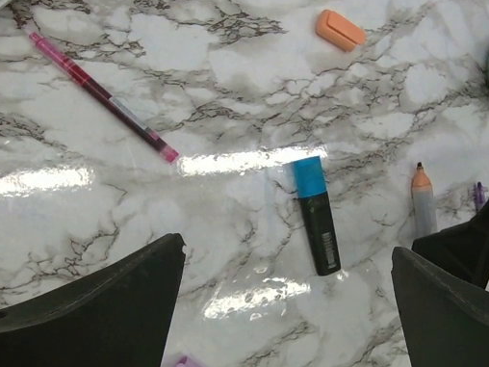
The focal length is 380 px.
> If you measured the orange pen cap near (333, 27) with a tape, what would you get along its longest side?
It measures roughly 4.3 cm.
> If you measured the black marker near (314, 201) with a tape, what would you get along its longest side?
It measures roughly 10.3 cm.
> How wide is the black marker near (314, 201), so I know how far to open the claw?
Approximately 2.6 cm.
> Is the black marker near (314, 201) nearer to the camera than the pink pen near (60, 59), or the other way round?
the pink pen
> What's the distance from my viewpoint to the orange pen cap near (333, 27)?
Depth: 33.6 cm.
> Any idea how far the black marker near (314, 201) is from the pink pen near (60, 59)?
My estimate is 20.9 cm.
